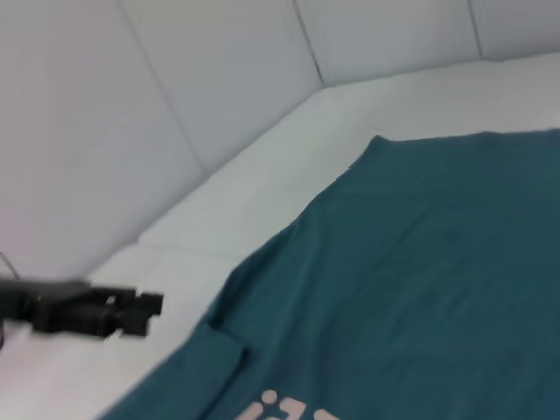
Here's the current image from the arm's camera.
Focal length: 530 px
What's the camera's distance to pixel (x=41, y=87), in inches? Reply in plain English.

The range from the camera to pixel (x=41, y=87) is 33.8 inches.

If you measured from the camera, would the shirt at pixel (x=420, y=263) or pixel (x=388, y=173) be closer? Reply in plain English.

From the camera's viewpoint, the closer of the shirt at pixel (x=420, y=263) and pixel (x=388, y=173) is the shirt at pixel (x=420, y=263).

Estimate the camera's range to pixel (x=346, y=205). I need it in inches. Reply in plain English.

Measured from the camera, pixel (x=346, y=205) is 27.8 inches away.

Compared with pixel (x=115, y=202), is pixel (x=262, y=341) closer to the camera? (Y/N)

Y.

For this image, is the camera closer to pixel (x=232, y=388) or not, when compared with pixel (x=353, y=87)? (Y/N)

Y.

